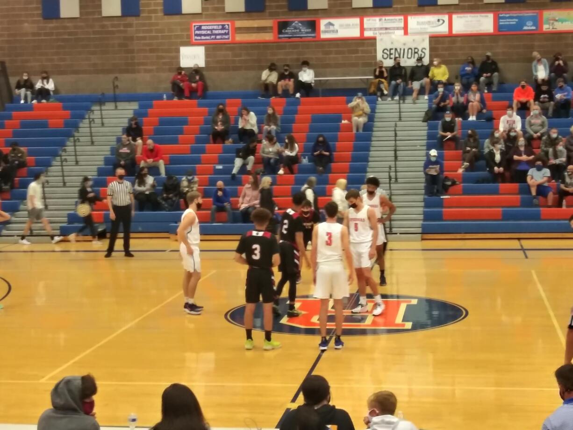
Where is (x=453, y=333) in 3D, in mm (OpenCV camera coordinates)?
(2160, 1537, 10102)

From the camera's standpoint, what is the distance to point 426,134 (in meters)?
23.6

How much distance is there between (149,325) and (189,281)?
3.15 ft

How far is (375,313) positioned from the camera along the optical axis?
11164mm

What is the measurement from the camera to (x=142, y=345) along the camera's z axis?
995cm

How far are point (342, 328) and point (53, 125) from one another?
741 inches

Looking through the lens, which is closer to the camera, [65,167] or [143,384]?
[143,384]

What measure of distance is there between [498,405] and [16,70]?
2520 cm

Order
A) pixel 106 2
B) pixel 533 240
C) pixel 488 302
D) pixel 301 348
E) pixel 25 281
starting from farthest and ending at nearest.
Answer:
pixel 106 2, pixel 533 240, pixel 25 281, pixel 488 302, pixel 301 348

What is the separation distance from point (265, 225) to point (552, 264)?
7726 mm

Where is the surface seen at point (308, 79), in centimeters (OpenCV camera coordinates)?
(72, -449, 2583)

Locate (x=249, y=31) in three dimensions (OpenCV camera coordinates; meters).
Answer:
(-1.27, -6.39, 27.16)

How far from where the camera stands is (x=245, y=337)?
1023 cm

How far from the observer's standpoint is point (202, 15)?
27.3 meters

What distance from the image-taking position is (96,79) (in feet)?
92.1

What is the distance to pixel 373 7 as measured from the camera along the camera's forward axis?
1040 inches

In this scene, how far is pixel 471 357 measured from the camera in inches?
354

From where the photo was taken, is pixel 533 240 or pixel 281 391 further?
pixel 533 240

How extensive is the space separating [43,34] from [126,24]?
314 cm

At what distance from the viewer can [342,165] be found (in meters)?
22.3

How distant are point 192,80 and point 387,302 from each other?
650 inches

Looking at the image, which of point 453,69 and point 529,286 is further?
point 453,69

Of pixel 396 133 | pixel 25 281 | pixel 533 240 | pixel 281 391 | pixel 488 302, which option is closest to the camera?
pixel 281 391
